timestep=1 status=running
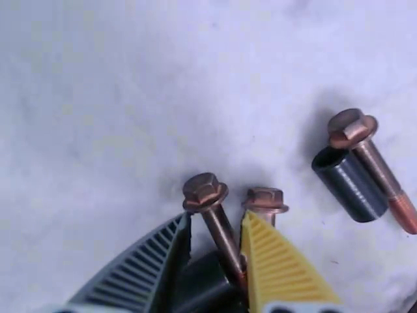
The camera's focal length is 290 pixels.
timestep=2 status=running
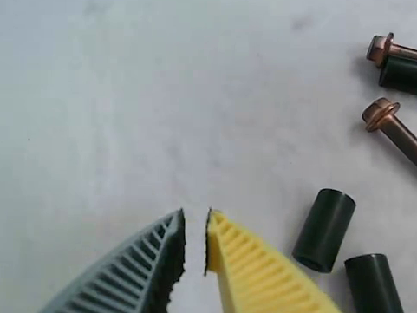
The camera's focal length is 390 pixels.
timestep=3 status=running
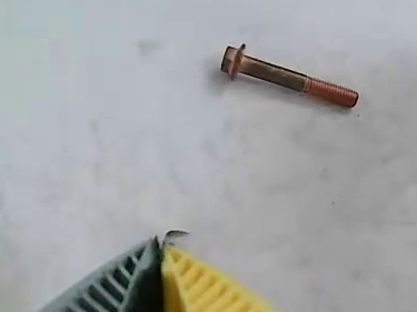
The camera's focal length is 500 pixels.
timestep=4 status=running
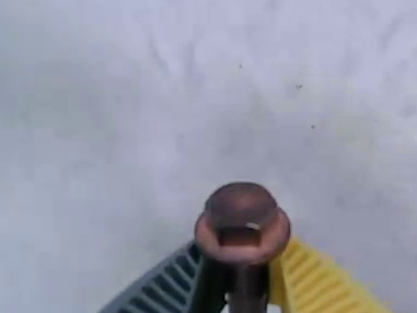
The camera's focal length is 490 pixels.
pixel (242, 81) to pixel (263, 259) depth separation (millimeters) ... 66
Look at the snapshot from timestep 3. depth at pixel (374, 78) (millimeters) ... 268
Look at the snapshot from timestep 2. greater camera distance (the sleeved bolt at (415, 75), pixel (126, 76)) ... pixel (126, 76)
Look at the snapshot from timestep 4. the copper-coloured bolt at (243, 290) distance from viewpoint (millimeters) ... 121
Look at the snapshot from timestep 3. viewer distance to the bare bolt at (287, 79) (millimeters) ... 253
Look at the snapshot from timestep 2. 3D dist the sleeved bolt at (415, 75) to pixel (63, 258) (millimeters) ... 204
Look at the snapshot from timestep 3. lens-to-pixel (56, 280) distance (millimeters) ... 203
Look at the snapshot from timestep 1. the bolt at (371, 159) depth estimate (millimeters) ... 131
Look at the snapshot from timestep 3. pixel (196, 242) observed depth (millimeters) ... 215
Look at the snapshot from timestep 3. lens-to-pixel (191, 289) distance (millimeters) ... 111
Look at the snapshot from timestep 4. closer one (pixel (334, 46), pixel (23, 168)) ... pixel (334, 46)
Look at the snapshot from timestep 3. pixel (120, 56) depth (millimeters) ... 265
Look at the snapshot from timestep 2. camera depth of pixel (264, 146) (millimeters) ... 212
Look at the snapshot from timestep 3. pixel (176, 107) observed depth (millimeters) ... 250
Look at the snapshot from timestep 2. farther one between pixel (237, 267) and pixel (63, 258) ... pixel (63, 258)
